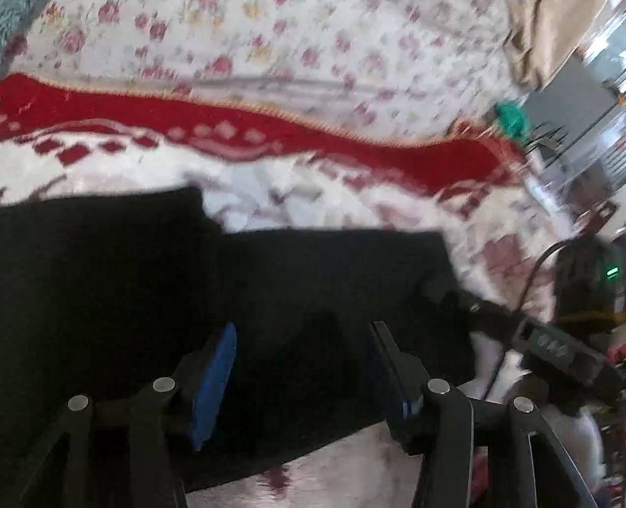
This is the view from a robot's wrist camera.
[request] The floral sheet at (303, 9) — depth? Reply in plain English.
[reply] The floral sheet at (303, 9) is at a depth of 30.7 cm.
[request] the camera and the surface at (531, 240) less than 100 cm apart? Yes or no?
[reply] Yes
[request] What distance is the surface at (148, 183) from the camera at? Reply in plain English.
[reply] The estimated depth of the surface at (148, 183) from the camera is 18.9 cm.
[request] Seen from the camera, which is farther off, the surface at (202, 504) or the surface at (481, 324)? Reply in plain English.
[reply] Ranking the surface at (202, 504) and the surface at (481, 324) by depth, the farther comes out as the surface at (481, 324).
